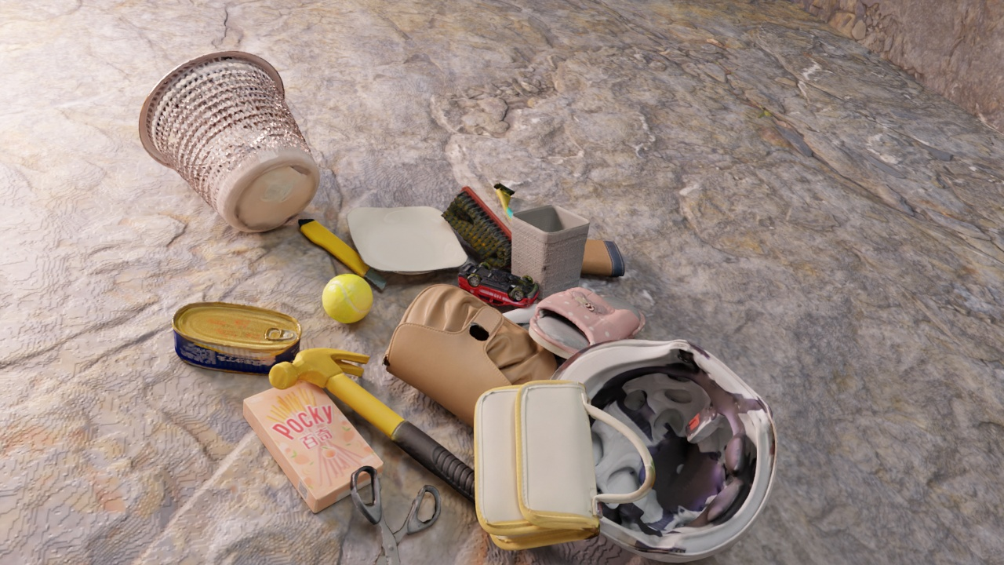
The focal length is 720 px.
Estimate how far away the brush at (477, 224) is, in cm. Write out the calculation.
Opposite edges: (450, 202), (511, 268)
True span across the view ≈ 14.0 cm
Span in the image = √((511 - 450)² + (268 - 202)²) = 90 px
Distance = focal length × true span / span in the image = 720 × 14.0 / 90 = 112.0 cm
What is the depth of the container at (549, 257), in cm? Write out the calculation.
Opposite edges: (543, 205), (543, 299)
True span across the view ≈ 14.0 cm
Span in the image = 299 - 205 = 94 px
Distance = focal length × true span / span in the image = 720 × 14.0 / 94 = 107.2 cm
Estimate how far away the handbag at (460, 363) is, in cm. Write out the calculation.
Opposite edges: (419, 293), (548, 379)
True span across the view ≈ 19.1 cm
Span in the image = √((548 - 419)² + (379 - 293)²) = 155 px
Distance = focal length × true span / span in the image = 720 × 19.1 / 155 = 88.7 cm
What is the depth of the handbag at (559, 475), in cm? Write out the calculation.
Opposite edges: (474, 467), (654, 467)
True span across the view ≈ 18.2 cm
Span in the image = 654 - 474 = 180 px
Distance = focal length × true span / span in the image = 720 × 18.2 / 180 = 72.8 cm
